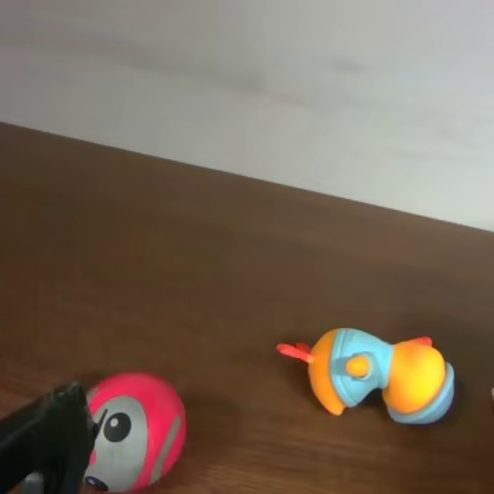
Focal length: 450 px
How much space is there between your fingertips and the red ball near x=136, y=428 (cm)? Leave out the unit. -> 14.9
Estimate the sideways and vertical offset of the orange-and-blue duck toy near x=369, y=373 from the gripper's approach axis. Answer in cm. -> right 3.9, down 12.4
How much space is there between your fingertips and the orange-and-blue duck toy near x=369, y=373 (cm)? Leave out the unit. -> 19.7
